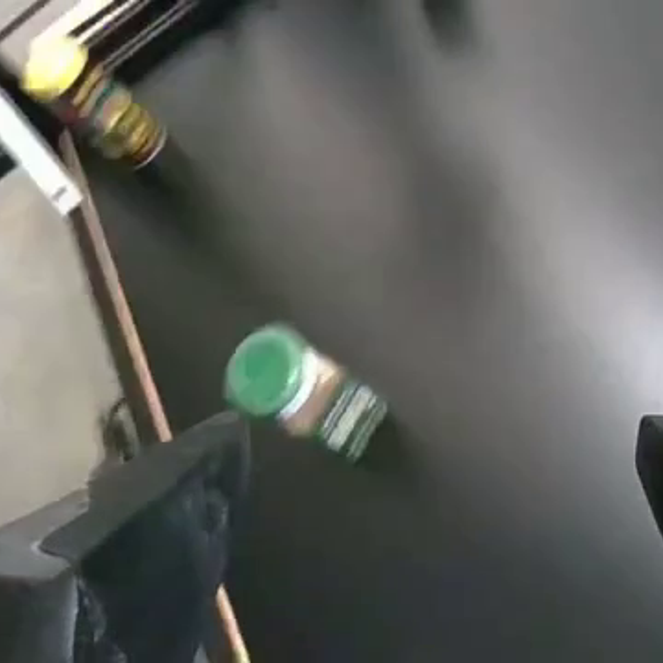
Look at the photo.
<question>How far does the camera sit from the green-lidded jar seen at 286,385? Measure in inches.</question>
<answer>11.3 inches</answer>
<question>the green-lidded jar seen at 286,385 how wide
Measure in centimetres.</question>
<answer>4.0 centimetres</answer>
